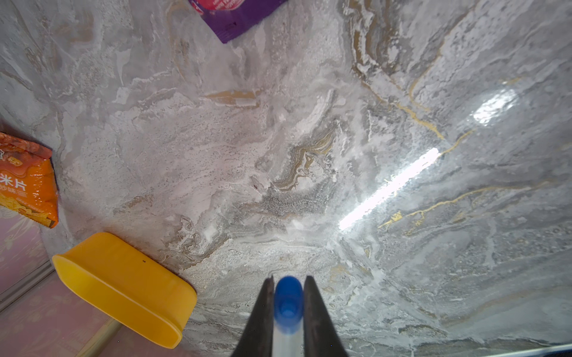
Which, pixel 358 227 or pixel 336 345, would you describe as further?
pixel 358 227

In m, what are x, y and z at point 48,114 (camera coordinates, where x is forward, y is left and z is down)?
(0.256, 0.304, -0.073)

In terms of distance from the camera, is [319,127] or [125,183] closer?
[319,127]

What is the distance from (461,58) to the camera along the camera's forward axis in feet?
0.397

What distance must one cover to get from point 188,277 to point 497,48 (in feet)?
1.539

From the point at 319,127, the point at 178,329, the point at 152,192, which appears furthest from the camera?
the point at 178,329

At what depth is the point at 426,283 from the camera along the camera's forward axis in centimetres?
21.6

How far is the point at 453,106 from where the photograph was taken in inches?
5.27

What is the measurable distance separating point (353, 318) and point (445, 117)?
273 millimetres

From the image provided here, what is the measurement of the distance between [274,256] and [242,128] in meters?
0.167

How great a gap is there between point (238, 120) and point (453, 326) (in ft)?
1.074

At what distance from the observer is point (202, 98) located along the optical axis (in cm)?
18.3

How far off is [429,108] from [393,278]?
177 millimetres

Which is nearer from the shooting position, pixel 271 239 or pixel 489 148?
pixel 489 148

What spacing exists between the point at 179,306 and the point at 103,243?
0.547 feet

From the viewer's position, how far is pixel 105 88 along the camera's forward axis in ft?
0.687

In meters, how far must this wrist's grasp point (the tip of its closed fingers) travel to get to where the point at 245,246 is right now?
0.194

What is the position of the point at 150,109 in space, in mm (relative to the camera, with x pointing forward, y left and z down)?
(206, 139, -63)

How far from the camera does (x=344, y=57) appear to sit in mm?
137

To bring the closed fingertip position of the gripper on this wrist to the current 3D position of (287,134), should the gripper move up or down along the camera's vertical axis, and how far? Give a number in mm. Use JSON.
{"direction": "up", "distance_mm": 84}

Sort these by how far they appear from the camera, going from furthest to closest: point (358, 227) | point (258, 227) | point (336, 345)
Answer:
1. point (258, 227)
2. point (358, 227)
3. point (336, 345)

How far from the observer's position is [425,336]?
0.260 meters

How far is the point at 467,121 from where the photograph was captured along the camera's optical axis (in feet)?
0.444

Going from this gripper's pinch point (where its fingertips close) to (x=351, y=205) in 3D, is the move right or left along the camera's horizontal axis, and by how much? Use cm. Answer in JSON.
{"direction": "right", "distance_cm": 6.3}

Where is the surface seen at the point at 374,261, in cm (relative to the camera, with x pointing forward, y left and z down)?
(22.2, -9.8, 9.0)

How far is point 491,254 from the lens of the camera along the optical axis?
0.178 meters

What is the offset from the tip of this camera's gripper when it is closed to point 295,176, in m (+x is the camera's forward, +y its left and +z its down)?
(0.101, -0.009, -0.050)
